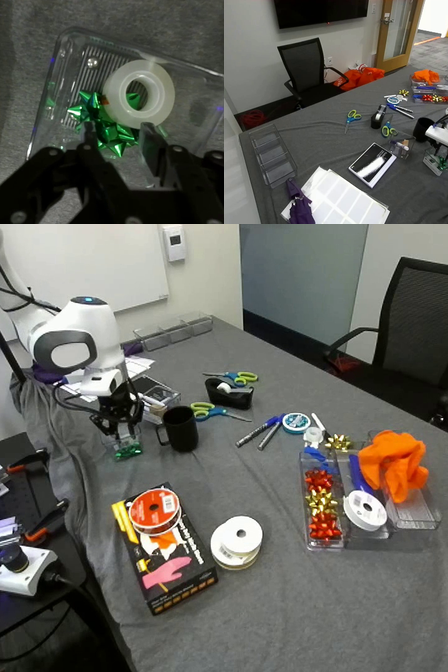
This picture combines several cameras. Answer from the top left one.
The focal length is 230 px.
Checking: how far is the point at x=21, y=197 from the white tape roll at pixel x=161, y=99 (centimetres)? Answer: Approximately 13.6 centimeters.
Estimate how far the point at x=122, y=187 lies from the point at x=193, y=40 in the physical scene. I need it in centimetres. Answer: Approximately 15.7 centimeters.
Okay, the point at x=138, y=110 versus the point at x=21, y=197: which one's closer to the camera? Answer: The point at x=21, y=197.
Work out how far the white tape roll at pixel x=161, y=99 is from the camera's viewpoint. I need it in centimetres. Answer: Approximately 19.0 centimeters.
